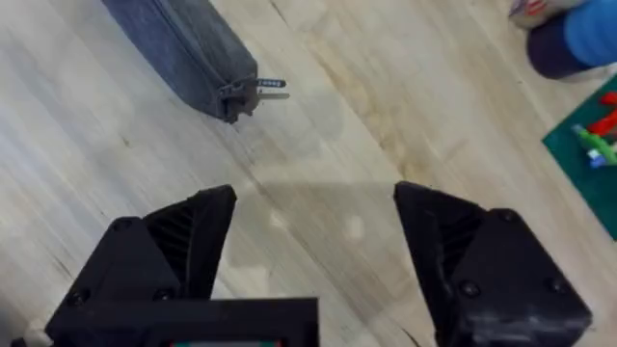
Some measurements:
1. Say how much deeper the point at (40, 310) sits than the point at (170, 15). In centimetres, please.
Close to 7.2 centimeters.
2. Could you estimate how far the point at (384, 124) is from the camera? In centimetres, please.
It's roughly 39.6 centimeters from the lens.
3. Say the depth of the point at (602, 185). In centimetres, please.
43.4 centimeters or so.
